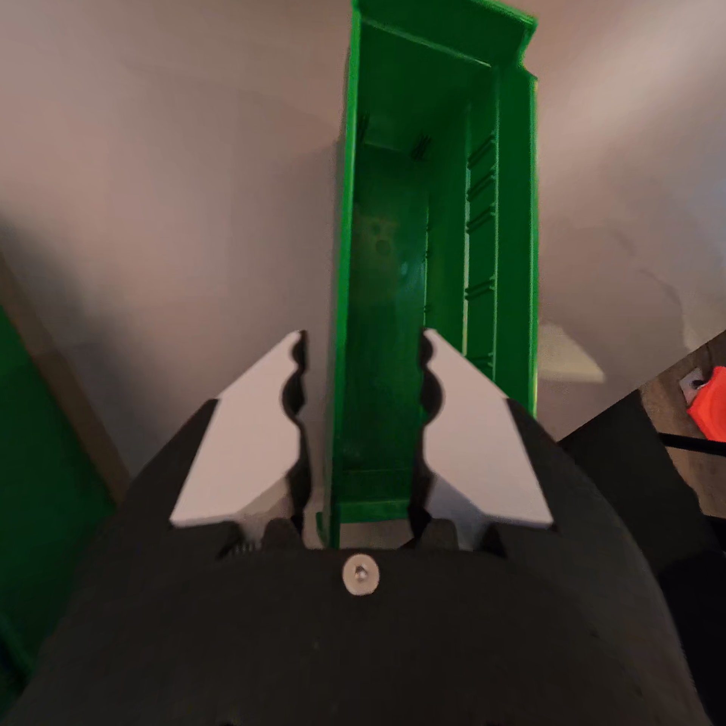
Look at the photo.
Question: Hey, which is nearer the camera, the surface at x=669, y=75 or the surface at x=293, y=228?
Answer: The surface at x=293, y=228 is nearer.

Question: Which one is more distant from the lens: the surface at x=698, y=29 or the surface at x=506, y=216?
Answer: The surface at x=698, y=29 lies farther out.

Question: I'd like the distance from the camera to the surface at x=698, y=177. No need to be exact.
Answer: Roughly 36cm from the viewpoint.

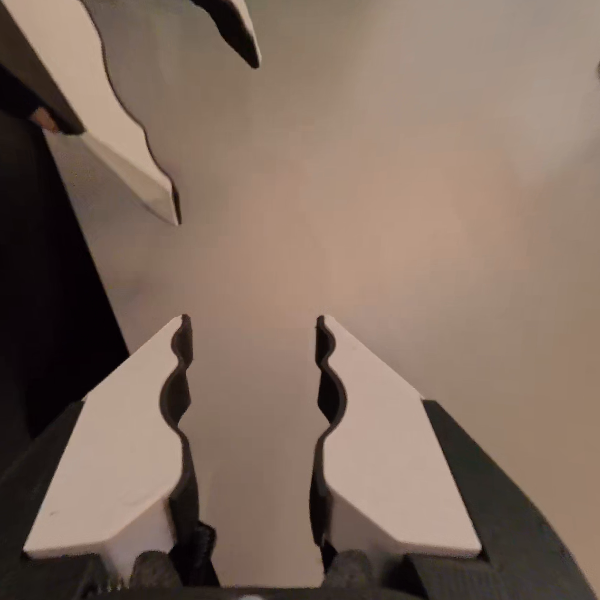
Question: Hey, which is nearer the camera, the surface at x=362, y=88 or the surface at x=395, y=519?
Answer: The surface at x=395, y=519 is nearer.

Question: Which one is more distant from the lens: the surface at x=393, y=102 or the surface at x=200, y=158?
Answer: The surface at x=393, y=102 lies farther out.

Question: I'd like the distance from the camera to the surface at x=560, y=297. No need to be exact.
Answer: Roughly 30cm from the viewpoint.

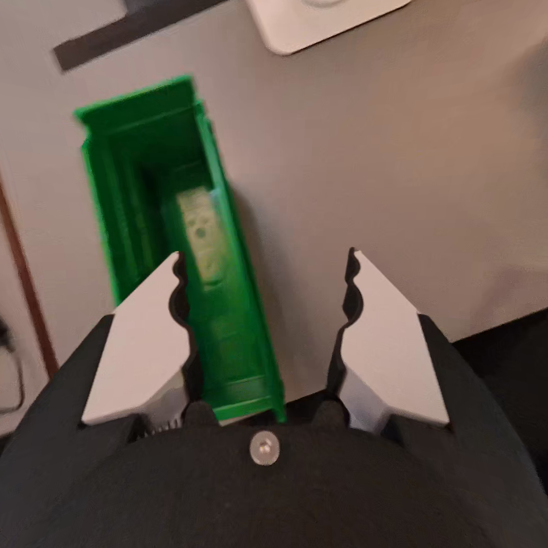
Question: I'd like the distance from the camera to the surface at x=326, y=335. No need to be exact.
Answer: Roughly 33cm from the viewpoint.

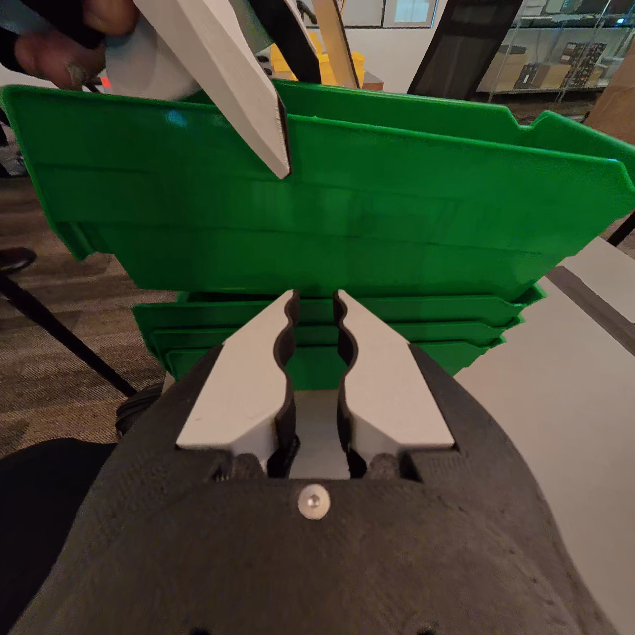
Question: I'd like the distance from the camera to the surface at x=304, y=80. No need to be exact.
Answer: Roughly 16cm from the viewpoint.

